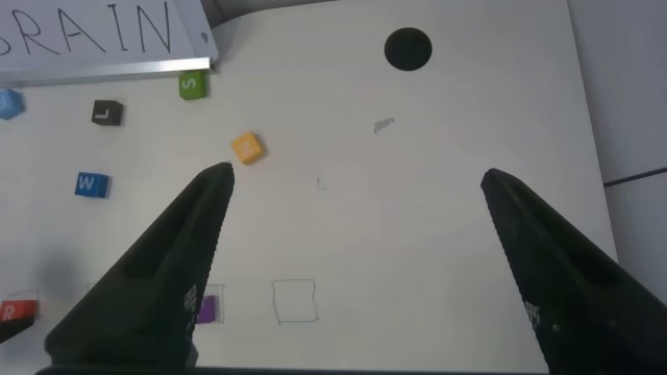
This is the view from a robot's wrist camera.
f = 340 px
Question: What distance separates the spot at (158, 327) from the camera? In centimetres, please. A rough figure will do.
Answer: About 8cm

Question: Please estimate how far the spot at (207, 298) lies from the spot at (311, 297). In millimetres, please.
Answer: About 119mm

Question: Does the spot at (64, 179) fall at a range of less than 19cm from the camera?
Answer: No

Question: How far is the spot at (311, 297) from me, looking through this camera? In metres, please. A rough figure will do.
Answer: About 0.39m

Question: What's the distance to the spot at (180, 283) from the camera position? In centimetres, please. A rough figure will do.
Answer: About 9cm

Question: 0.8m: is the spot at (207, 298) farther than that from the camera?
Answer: No

